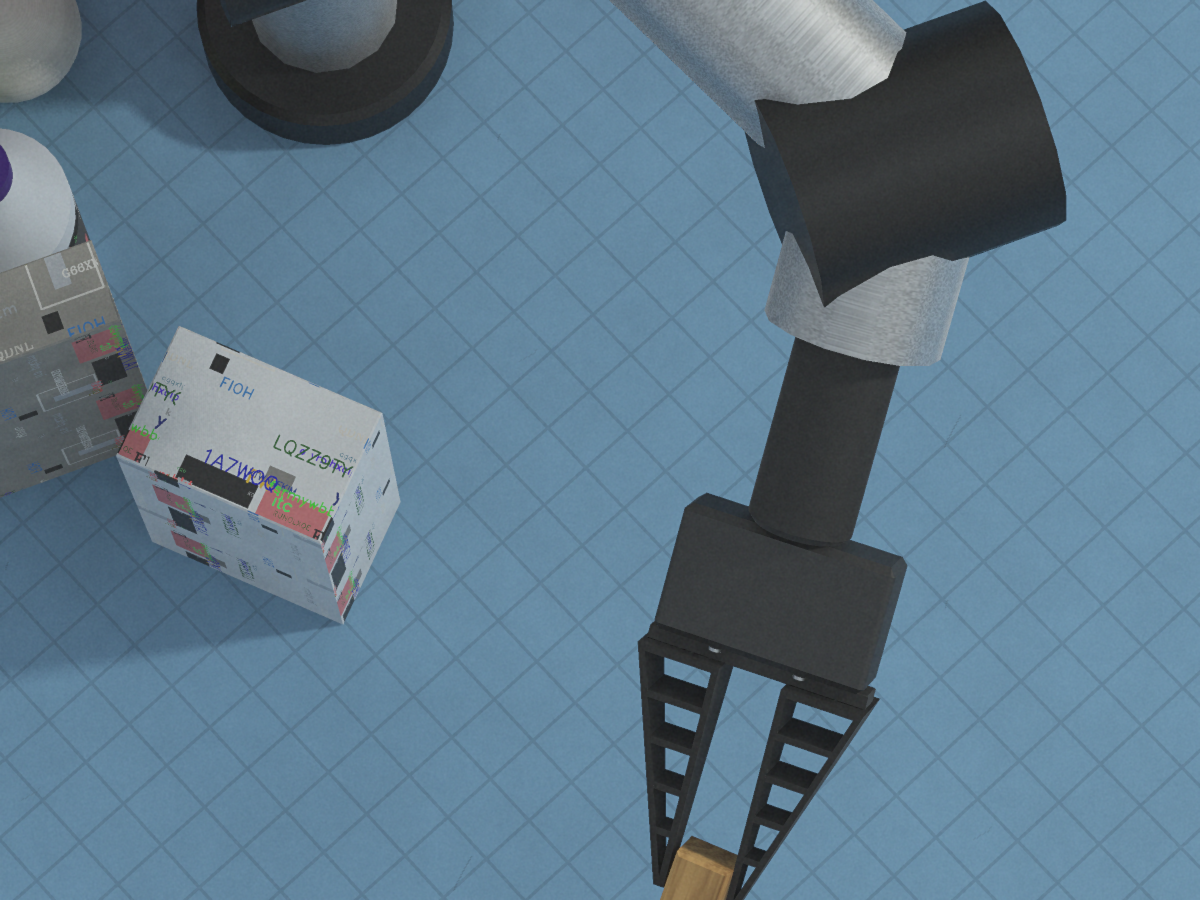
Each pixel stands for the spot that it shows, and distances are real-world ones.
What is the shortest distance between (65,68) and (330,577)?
28.5 cm

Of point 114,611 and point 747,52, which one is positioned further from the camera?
point 114,611

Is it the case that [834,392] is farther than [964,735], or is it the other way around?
[964,735]

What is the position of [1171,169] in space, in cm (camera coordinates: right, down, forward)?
(26.0, -12.8, 220.9)

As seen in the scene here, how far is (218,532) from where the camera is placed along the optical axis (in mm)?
2082

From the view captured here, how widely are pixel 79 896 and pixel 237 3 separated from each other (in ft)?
1.314

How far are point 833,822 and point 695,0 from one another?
0.508m

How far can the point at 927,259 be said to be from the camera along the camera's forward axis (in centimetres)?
177.0

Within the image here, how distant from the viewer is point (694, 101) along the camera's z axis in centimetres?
222.0

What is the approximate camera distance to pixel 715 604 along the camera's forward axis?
1831 mm

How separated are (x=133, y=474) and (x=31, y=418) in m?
0.065

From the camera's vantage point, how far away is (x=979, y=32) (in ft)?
5.787

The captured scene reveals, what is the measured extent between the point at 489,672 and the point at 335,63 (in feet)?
0.925

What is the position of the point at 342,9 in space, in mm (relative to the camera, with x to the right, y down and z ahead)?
(-112, -192, 2116)

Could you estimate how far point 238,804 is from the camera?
7.018 ft

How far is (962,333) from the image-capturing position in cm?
219.0

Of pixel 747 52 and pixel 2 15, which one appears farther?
pixel 2 15

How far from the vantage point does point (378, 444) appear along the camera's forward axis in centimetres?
204.8

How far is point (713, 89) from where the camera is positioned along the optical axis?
1773 millimetres

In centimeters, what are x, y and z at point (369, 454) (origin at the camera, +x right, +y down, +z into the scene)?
(-9.7, 0.2, 203.7)

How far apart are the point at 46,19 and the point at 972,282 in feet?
1.419
